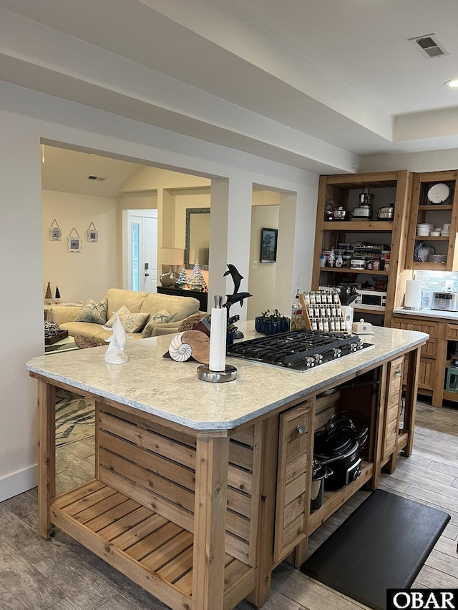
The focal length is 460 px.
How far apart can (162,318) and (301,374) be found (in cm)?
322

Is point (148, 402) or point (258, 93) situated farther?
point (258, 93)

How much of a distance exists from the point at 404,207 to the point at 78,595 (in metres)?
4.46

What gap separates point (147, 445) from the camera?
2.29 metres

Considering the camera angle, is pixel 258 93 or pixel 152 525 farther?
pixel 258 93

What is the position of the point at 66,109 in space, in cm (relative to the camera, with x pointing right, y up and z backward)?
(-100, 120, -284)

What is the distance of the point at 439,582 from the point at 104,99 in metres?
3.16

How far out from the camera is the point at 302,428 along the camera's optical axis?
210 centimetres

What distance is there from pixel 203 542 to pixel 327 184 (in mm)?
4586

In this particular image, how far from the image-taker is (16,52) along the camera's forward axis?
2.20 metres

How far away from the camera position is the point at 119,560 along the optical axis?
1.97 meters

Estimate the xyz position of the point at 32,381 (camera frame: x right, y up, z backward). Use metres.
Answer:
(-1.21, -0.47, -2.85)

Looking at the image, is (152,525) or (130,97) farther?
(130,97)

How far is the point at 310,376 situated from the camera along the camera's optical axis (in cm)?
220

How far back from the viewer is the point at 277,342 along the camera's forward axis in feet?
8.99

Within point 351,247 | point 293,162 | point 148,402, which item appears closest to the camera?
point 148,402

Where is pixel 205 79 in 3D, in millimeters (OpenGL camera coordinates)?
(-147, 1426, -2908)

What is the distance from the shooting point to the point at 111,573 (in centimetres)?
216

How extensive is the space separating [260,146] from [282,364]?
239 centimetres

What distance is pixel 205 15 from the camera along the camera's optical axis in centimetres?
230

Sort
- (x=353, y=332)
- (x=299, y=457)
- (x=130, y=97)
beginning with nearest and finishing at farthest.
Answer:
1. (x=299, y=457)
2. (x=130, y=97)
3. (x=353, y=332)

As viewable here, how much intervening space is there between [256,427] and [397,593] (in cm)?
108

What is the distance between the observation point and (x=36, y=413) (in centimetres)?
289
